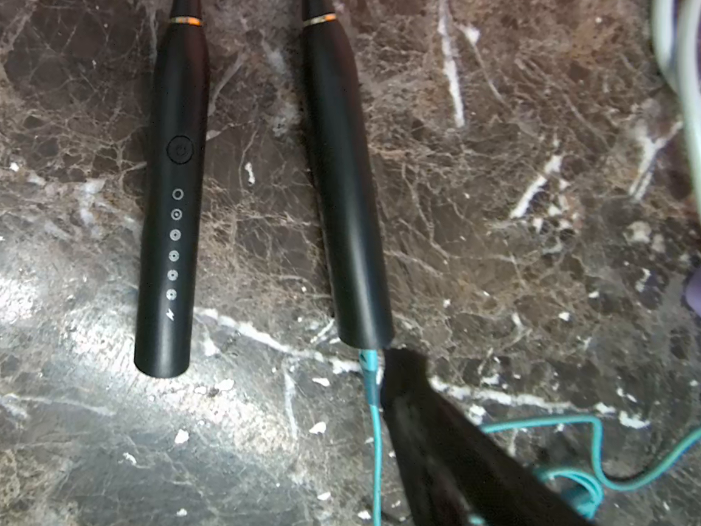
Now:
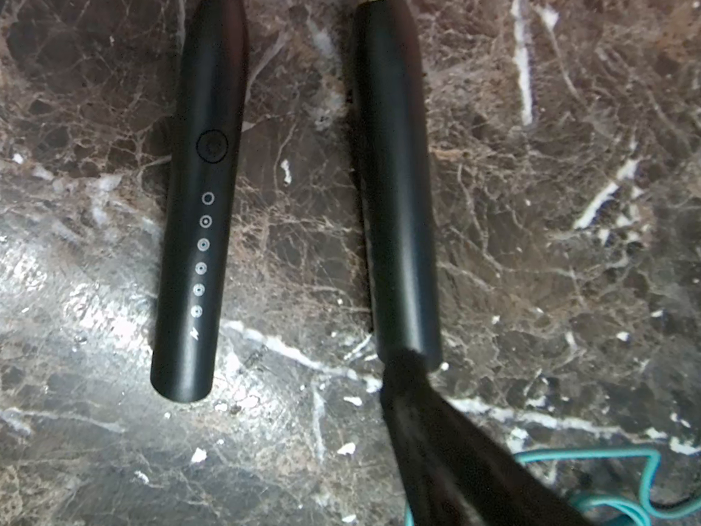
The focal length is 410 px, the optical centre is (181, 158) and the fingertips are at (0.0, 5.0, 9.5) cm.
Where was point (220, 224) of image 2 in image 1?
[190, 218]
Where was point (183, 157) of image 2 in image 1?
[156, 161]
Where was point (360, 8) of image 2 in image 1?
[305, 31]
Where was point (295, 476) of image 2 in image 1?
[272, 455]
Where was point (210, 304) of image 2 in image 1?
[184, 289]
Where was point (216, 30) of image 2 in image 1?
[180, 52]
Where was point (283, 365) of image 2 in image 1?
[255, 349]
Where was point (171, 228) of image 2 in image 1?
[148, 225]
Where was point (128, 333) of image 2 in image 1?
[114, 322]
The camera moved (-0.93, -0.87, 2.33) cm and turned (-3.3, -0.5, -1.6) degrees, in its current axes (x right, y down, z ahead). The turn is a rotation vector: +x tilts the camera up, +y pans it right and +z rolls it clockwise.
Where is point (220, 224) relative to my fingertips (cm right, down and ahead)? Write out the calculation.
Match in image 1: (190, 218)
Lens distortion: small
With the camera's turn undone = (190, 218) rotated by (3.3, 0.5, 1.6) degrees = (192, 194)
Disparity in y = 194 - 224 = -30 px
Pixels from centre = 194 - 158 = 36 px
Depth = (focal length * move down - pixels from centre * move ahead) / disparity = (410 * (-0.87) - 36 * 2.33) / (-30) = (-356.7 - 83.88) / (-30) = -440.58 / (-30) = 14.7 cm
Right of the camera: about 1.4 cm
Down from the camera: about 2.2 cm
Offset = (right, down, depth) - fingertips = (1.4, 2.2, 14.7) - (0.0, 5.0, 9.5) = (1.4, -2.8, 5.2) cm
Would the fingertips close on that exact spot? no
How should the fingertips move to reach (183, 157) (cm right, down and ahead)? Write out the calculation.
Match in image 1: (156, 161)
Lens distortion: small
With the camera's turn undone = (156, 161) rotated by (3.3, 0.5, 1.6) degrees = (160, 137)
Disparity in x = 160 - 183 = -23 px
Pixels from centre = 160 - 181 = -21 px
Depth = (focal length * move right - pixels from centre * move ahead) / disparity = (410 * (-0.93) - (-21) * 2.33) / (-23) = (-381.3 - (-48.93)) / (-23) = -332.37 / (-23) = 14.5 cm
Right of the camera = (x - centre x) * depth / focal length = (183 - 181) * 14.5 / 410 = 0.1 cm
Down from the camera = (y - centre y) * depth / focal length = (157 - 158) * 14.5 / 410 = 0.0 cm
Offset = (right, down, depth) - fingertips = (0.1, 0.0, 14.5) - (0.0, 5.0, 9.5) = (0.1, -5.0, 5.0) cm
Would the fingertips close on that exact spot? no
